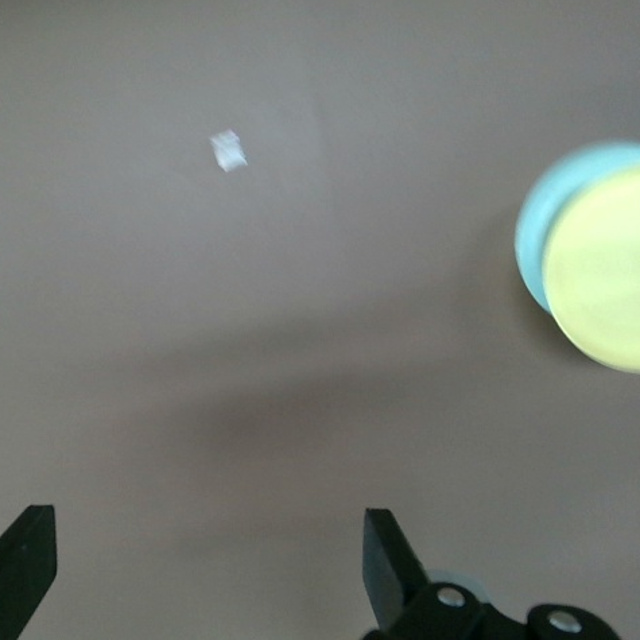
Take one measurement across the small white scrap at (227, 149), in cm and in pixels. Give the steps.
True size ≈ 3.7 cm
Opposite edges: (222, 133), (234, 168)
Size in pixels = √((234 - 222)² + (168 - 133)²) = 37 px
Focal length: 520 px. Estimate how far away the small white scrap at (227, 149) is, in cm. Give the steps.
Distance = focal length × true size / size in pixels = 520 × 3.7 / 37 = 52.0 cm
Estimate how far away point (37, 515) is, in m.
0.14
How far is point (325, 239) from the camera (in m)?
0.53
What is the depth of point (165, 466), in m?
0.57
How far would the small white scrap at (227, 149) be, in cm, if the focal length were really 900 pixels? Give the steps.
Distance = focal length × true size / size in pixels = 900 × 3.7 / 37 = 90.0 cm
